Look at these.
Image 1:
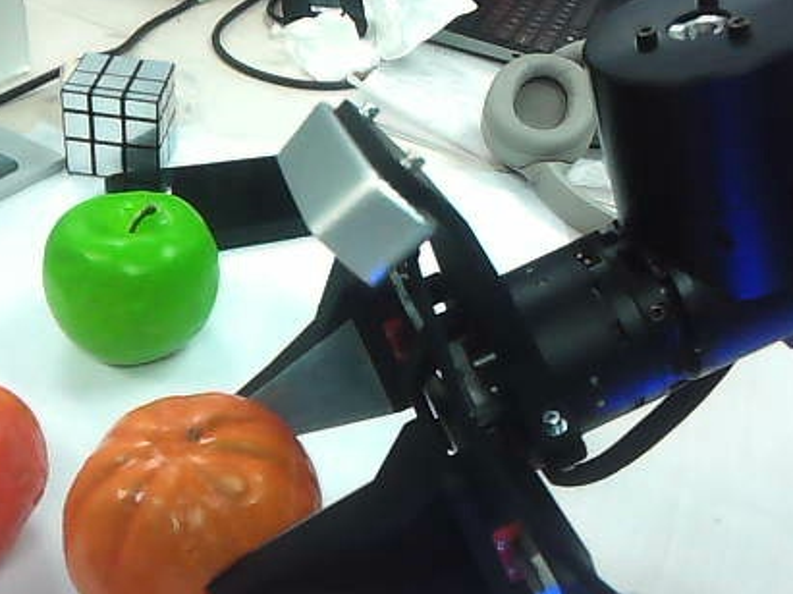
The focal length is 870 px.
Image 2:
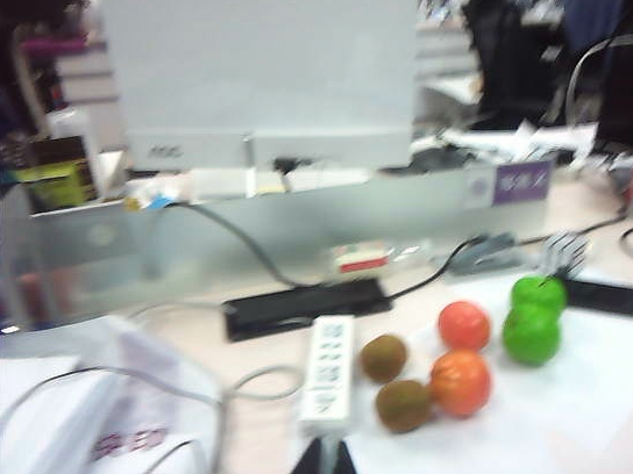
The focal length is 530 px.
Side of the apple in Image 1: left.
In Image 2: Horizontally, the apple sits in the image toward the right.
